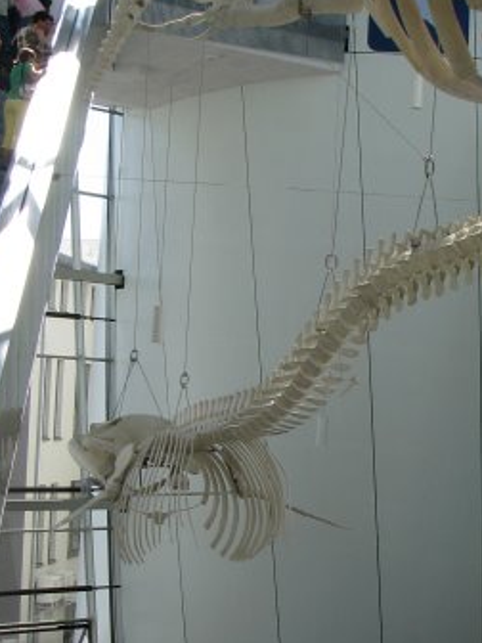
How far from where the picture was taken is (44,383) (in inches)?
892

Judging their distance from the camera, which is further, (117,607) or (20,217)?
(117,607)

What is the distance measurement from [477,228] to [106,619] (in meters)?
13.3

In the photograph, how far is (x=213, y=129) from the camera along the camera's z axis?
67.7 feet

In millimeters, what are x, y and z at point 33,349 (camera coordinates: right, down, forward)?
(-1254, 170, 8942)

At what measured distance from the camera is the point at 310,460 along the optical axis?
63.8 ft

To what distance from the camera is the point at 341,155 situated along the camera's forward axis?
19.7m

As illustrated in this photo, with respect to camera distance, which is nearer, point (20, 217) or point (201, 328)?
point (20, 217)

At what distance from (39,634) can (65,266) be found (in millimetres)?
5551

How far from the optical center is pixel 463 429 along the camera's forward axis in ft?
63.6

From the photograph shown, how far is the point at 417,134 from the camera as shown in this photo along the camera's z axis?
64.7 ft

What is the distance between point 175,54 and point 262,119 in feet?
6.14

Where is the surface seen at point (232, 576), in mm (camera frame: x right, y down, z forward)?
(-116, 3445, 19691)

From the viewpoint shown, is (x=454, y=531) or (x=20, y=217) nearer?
(x=20, y=217)

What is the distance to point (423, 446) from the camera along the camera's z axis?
19.3m

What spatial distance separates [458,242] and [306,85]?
961 centimetres

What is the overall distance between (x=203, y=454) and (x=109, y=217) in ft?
37.1

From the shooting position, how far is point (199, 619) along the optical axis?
20.0m

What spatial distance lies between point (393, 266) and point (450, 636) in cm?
956

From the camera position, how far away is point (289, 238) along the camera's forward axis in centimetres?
1980

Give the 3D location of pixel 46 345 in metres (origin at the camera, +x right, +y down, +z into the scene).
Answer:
(-3.02, 0.38, 23.02)
